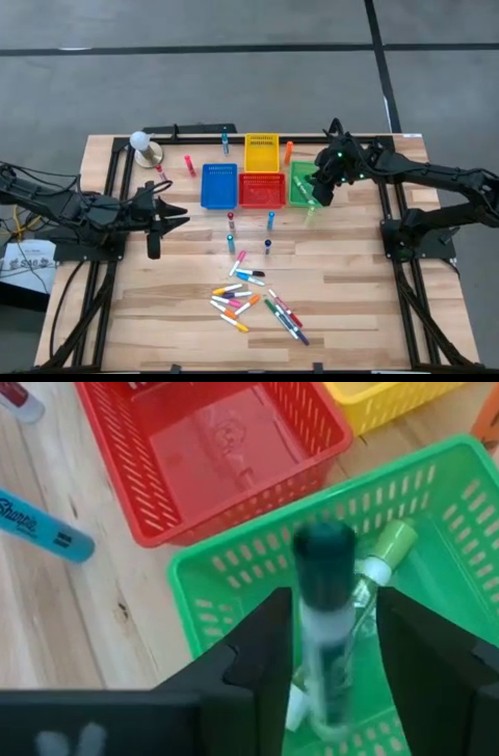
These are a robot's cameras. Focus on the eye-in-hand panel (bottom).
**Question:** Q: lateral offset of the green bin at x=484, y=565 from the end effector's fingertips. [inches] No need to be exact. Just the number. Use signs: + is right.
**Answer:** 3

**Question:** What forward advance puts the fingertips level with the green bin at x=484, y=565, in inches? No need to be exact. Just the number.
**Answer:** 4

